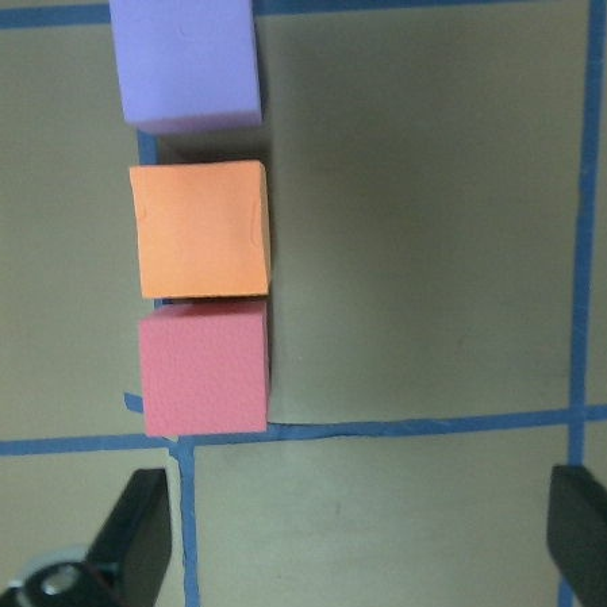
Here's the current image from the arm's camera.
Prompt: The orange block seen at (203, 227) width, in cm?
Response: 6.2

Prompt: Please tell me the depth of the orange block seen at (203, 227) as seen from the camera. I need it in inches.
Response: 11.7

